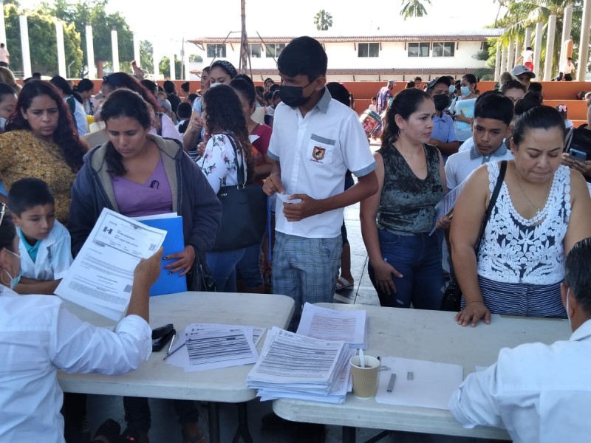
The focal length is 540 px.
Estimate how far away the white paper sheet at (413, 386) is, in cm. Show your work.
Edge pixels: (379, 374), (461, 383)
Real size ≈ 23.8 cm
Size in pixels = √((461 - 379)² + (383 - 374)²) = 82 px
Distance = focal length × real size / size in pixels = 540 × 23.8 / 82 = 156.7 cm
